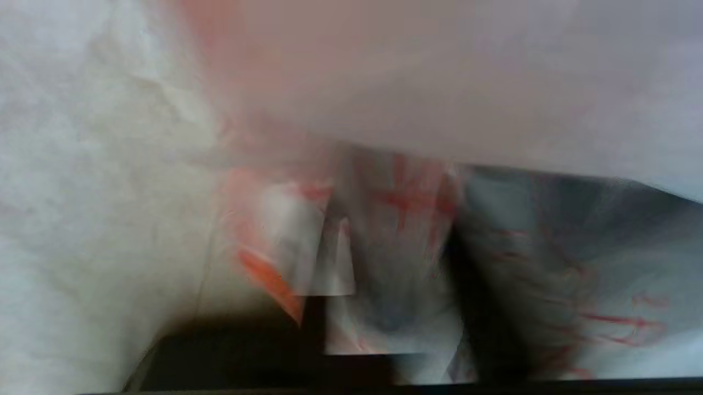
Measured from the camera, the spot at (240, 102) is 31.1 cm away.
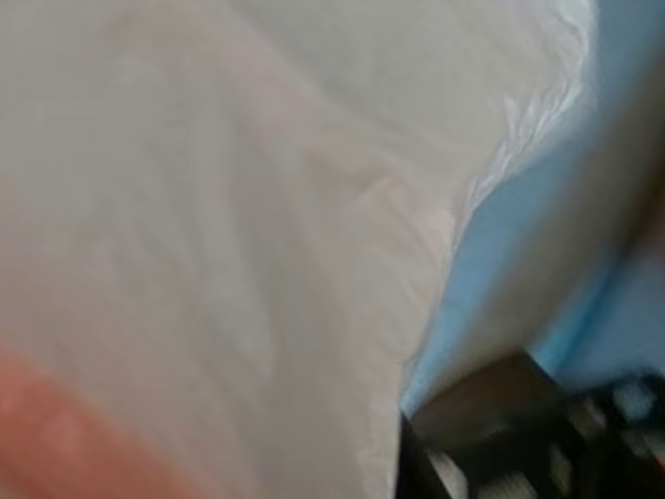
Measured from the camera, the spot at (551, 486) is 64.0 cm away.
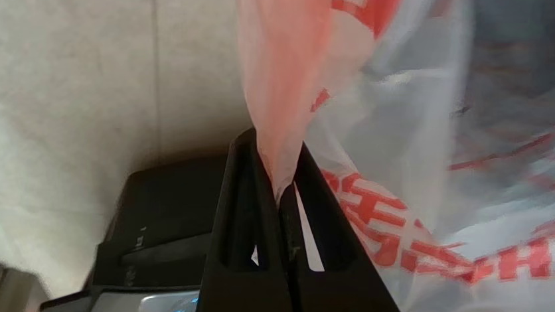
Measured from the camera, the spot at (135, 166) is 61.3 cm away.
